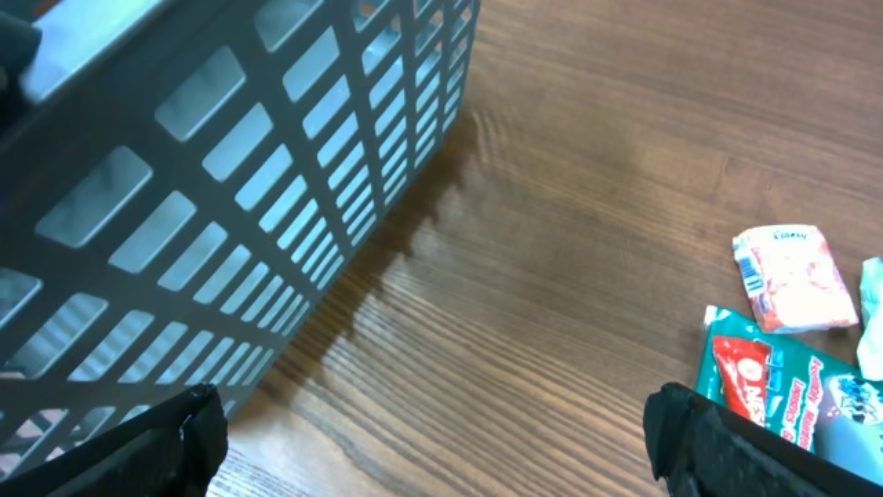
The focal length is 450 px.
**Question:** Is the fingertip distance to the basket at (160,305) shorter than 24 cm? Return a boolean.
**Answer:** True

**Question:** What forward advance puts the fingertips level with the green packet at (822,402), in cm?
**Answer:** 14.6

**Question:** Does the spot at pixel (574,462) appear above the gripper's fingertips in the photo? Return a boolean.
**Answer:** False

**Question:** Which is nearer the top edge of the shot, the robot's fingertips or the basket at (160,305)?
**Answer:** The basket at (160,305)

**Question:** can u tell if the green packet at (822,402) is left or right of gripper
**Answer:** right

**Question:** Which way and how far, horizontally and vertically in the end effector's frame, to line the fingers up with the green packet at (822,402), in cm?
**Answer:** right: 24.9; down: 14.4

